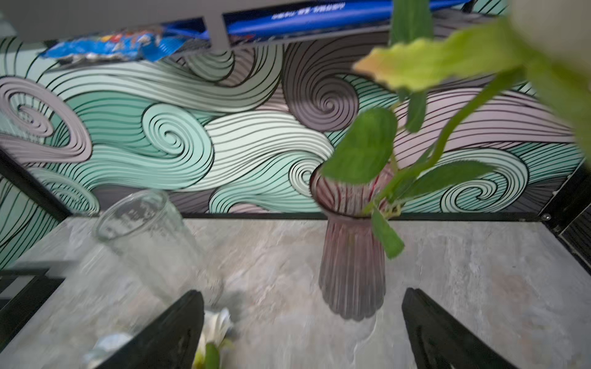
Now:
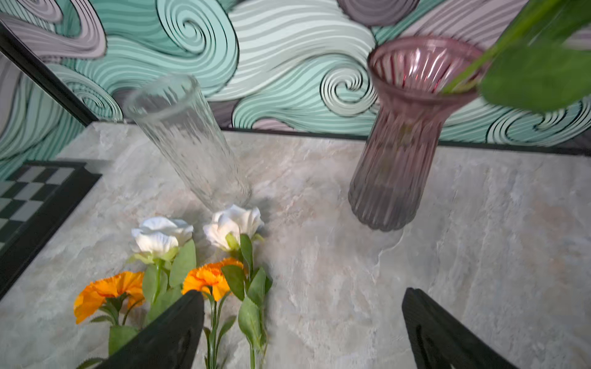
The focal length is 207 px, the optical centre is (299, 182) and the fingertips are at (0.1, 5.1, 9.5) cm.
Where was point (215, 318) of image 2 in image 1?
out of view
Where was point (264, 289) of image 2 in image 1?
out of view
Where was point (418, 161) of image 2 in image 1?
[370, 257]
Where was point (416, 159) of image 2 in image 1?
[368, 255]
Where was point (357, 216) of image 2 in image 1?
[329, 305]
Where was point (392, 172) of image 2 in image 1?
[351, 266]
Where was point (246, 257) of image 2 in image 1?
out of view
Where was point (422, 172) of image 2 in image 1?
[378, 264]
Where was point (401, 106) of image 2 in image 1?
[342, 219]
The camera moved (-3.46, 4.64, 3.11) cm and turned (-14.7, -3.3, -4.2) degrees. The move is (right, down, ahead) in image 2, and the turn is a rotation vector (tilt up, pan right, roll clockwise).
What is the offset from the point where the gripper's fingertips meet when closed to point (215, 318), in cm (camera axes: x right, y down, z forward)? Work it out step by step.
Same point in image 1: out of view, so can't triangulate
Depth by eye ≈ 26.0 cm
Right of the camera ≈ -10.5 cm
Down from the camera ≈ 16.0 cm
Offset = (right, down, depth) − fingertips = (-10.5, 16.0, 26.0) − (0.1, 5.1, 9.5) = (-10.6, 10.9, 16.5) cm
Between the fingers? no
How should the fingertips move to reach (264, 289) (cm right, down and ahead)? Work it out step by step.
Same point in image 1: out of view, so can't triangulate
Depth by eye ≈ 27.4 cm
Right of the camera ≈ -4.6 cm
Down from the camera ≈ 13.2 cm
Offset = (right, down, depth) − fingertips = (-4.6, 13.2, 27.4) − (0.1, 5.1, 9.5) = (-4.7, 8.1, 17.9) cm
Between the fingers? no
